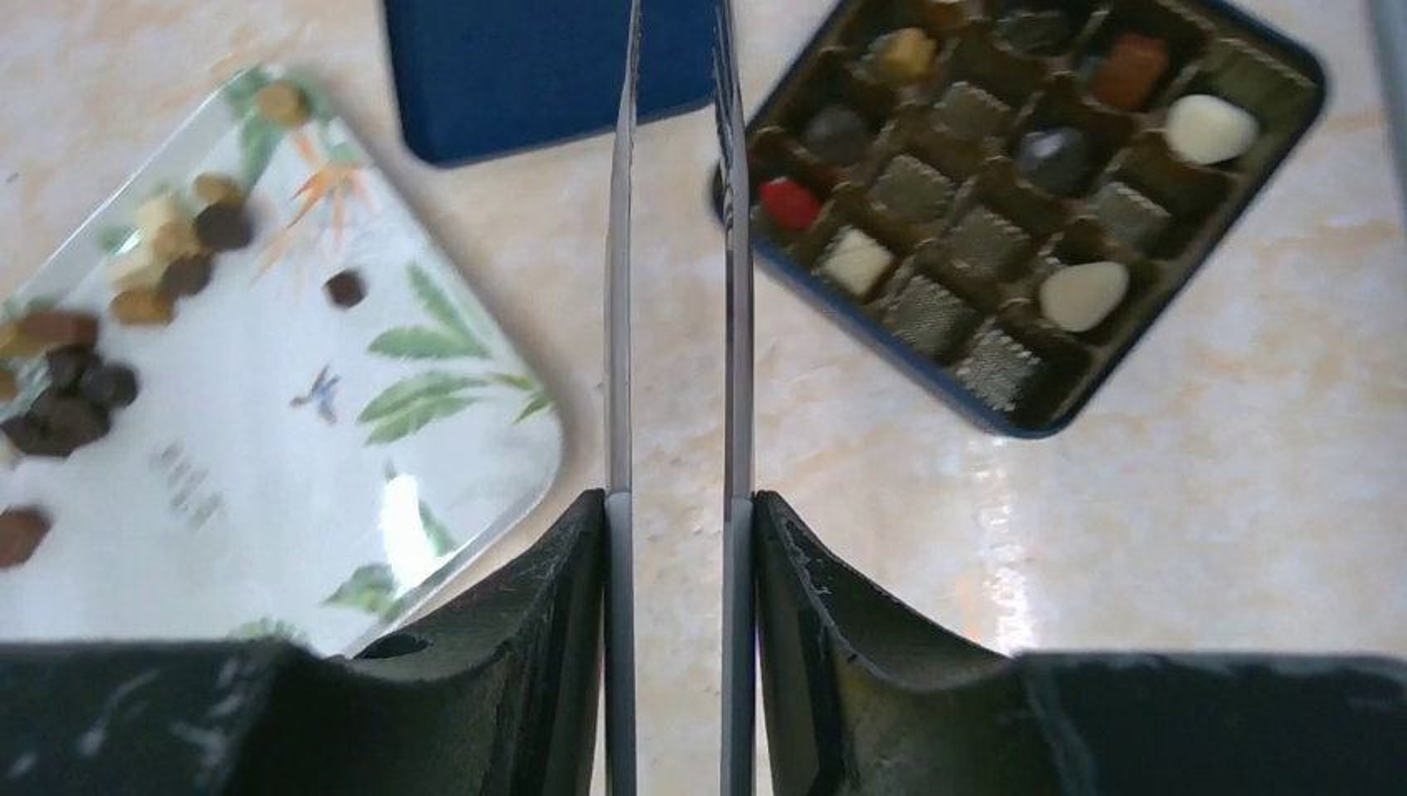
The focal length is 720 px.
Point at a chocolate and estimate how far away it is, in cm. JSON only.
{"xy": [221, 223], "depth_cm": 40.0}
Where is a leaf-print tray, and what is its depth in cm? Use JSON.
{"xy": [329, 451], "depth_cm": 40.1}
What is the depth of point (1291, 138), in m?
0.273
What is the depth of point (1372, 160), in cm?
31.4
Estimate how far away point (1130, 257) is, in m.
0.296
